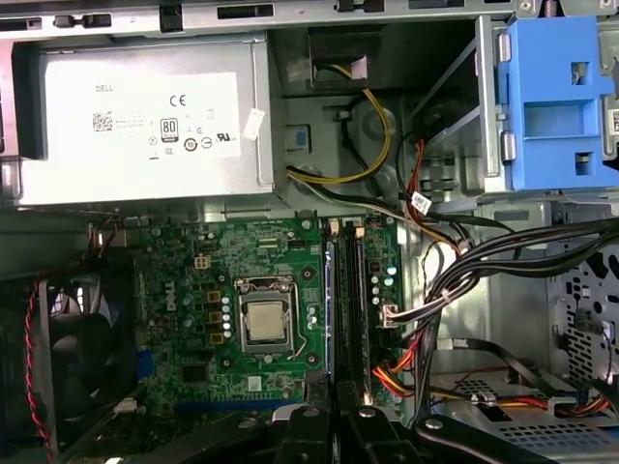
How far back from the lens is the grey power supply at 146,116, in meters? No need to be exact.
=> 0.19
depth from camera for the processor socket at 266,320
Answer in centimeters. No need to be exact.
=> 33
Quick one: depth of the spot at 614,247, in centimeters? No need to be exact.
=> 28
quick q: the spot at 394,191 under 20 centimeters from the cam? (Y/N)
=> N
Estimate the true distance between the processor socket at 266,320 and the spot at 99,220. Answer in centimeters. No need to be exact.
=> 15
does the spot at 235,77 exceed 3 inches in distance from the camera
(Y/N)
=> Y
